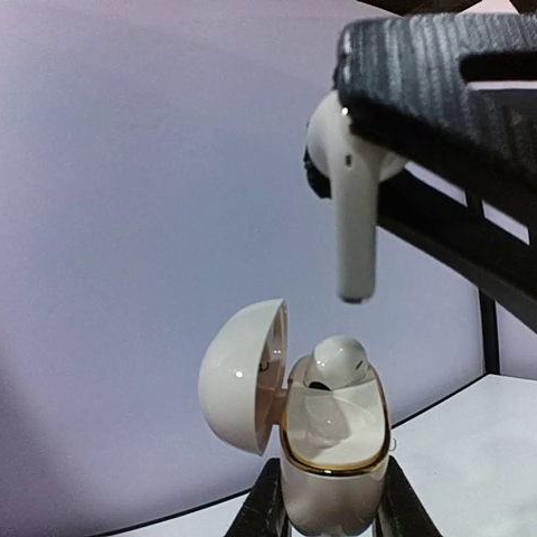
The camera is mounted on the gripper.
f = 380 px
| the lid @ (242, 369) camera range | 0.067 metres |
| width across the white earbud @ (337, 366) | 0.013 metres |
